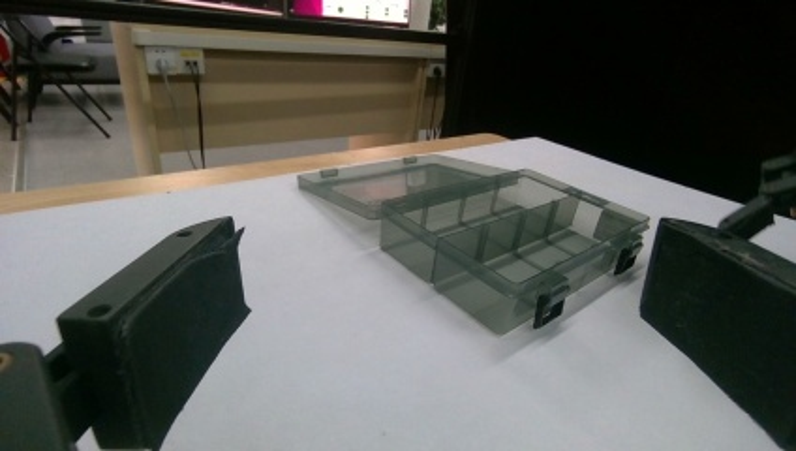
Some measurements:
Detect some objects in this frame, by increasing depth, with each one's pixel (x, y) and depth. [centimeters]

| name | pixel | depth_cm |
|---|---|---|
| gray transparent plastic box | [507, 250] | 34.5 |
| wooden desk | [61, 196] | 40.4 |
| white power outlet | [171, 61] | 129.2 |
| wooden desk | [256, 87] | 144.7 |
| white power outlet | [434, 68] | 171.1 |
| black chair | [32, 57] | 245.3 |

